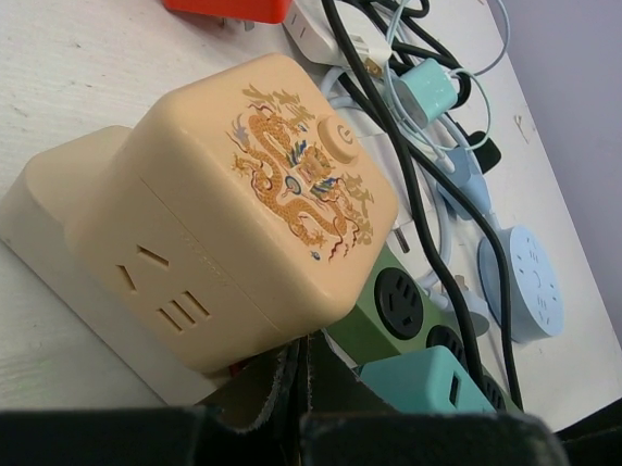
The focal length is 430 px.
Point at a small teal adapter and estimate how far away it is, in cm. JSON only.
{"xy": [425, 381], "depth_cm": 12.5}
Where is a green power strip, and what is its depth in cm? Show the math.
Location: (362, 332)
Edge pixels: (347, 353), (420, 287)
Apparent span = √((420 - 347)² + (353 - 287)²) = 98 px
True span ≈ 5.1 cm
Depth = focal length · true span / apparent span = 430 · 5.1 / 98 = 22.4 cm
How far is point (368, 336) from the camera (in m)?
0.20
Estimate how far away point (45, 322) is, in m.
0.13
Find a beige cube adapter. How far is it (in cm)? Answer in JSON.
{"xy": [235, 218], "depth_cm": 8.1}
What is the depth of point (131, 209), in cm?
8.7
